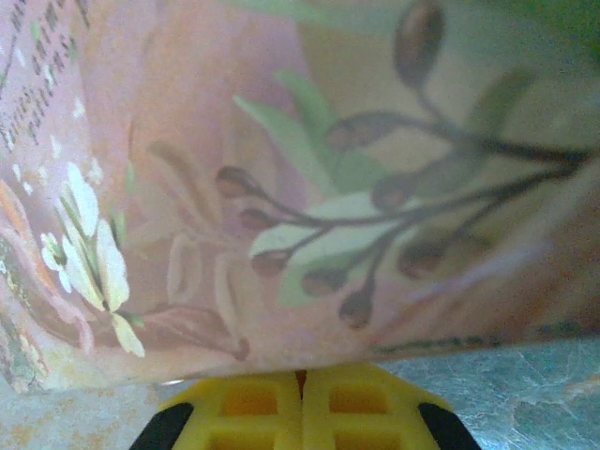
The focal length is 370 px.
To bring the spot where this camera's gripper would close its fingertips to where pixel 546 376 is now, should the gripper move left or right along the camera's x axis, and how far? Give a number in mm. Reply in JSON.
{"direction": "right", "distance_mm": 87}

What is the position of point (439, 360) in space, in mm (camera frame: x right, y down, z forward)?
(59, 60, 159)

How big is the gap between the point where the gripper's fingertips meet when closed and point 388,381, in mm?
28

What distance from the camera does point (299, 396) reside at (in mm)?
66

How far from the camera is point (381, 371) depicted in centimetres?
7.4

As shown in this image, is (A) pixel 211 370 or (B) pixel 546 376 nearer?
(A) pixel 211 370

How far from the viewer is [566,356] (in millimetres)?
123

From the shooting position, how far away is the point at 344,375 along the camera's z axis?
73 millimetres

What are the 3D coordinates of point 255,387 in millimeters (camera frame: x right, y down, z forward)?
(-9, 32, 71)

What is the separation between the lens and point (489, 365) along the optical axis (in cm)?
14.3

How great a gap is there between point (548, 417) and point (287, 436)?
0.131m

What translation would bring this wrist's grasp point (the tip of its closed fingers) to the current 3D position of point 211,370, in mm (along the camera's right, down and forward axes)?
(-17, -8, -28)

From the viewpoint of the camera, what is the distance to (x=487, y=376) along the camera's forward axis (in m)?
0.147

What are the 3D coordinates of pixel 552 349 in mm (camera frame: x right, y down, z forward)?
(85, 44, 125)

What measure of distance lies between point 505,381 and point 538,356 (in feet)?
0.064

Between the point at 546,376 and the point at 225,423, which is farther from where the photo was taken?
the point at 546,376

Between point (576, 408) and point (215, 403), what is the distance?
13.3 cm

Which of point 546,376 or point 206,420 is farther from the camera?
point 546,376

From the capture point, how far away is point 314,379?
0.071 meters

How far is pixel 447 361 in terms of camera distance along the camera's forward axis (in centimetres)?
15.6

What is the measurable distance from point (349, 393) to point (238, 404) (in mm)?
22

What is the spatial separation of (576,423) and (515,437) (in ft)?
0.090

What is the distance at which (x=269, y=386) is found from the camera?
71mm
